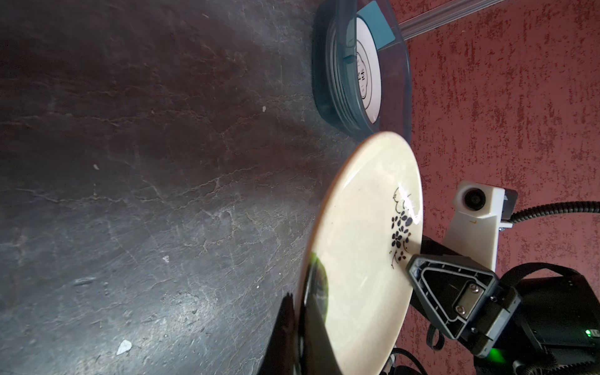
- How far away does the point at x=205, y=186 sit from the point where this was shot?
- 20 cm.
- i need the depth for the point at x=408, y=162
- 15 cm.
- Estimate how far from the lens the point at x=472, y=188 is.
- 22 cm.
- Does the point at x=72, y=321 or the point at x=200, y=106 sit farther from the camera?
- The point at x=200, y=106.
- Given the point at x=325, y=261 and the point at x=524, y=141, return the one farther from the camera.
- The point at x=524, y=141.
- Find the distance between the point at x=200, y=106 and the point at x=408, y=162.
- 19 cm.
